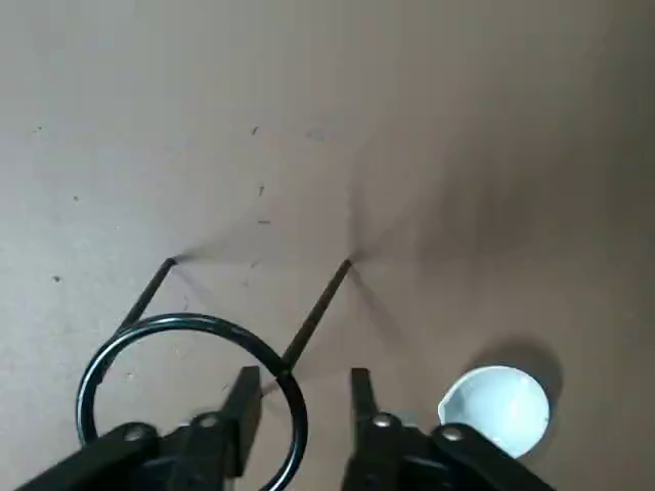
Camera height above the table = 24.4 centimeters
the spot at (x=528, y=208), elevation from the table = 0.0 centimeters
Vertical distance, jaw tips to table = 10.2 centimeters
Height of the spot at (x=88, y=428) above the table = 12.4 centimeters
